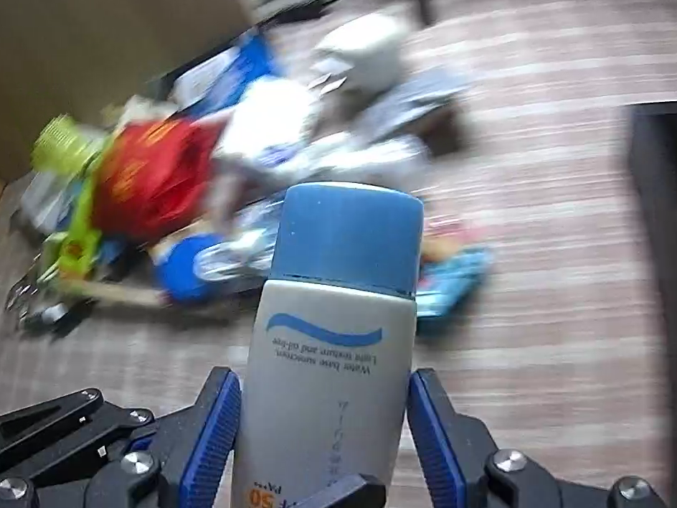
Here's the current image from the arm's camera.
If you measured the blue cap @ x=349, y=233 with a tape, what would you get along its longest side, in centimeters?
3.8cm
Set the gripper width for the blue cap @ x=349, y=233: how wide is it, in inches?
1.0in
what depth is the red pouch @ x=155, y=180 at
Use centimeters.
30.0cm
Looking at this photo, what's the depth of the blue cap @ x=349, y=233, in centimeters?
11.2cm
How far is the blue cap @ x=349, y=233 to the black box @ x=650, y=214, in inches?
6.4in
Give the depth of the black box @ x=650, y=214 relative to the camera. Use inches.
6.7in
